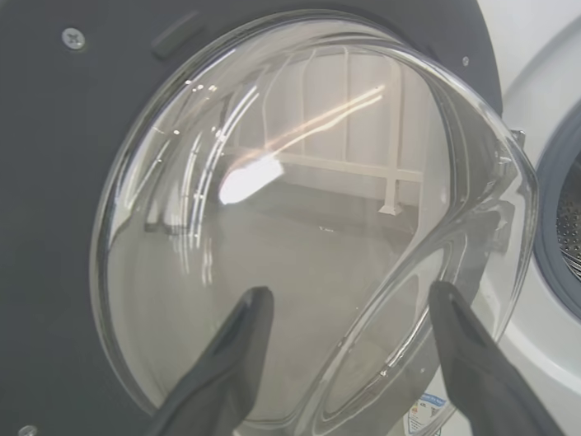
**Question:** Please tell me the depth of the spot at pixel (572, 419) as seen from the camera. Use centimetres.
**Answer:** 43.5 centimetres

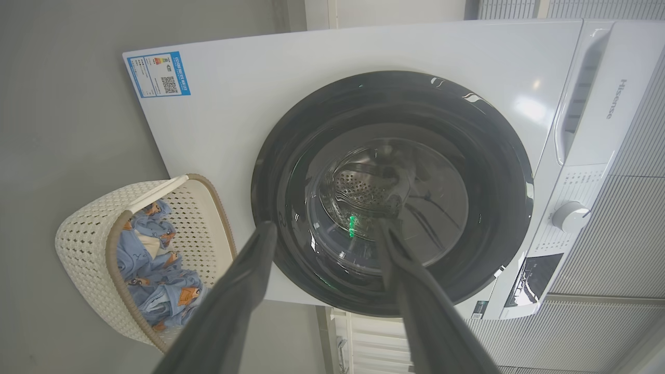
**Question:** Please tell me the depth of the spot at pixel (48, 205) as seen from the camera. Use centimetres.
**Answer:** 32.1 centimetres

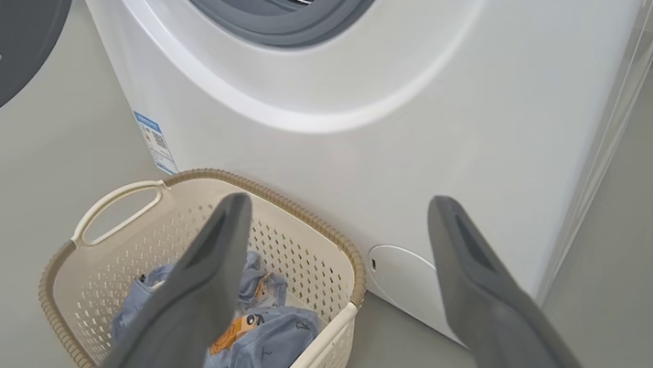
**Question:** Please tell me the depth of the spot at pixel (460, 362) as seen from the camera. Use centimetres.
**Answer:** 45.8 centimetres

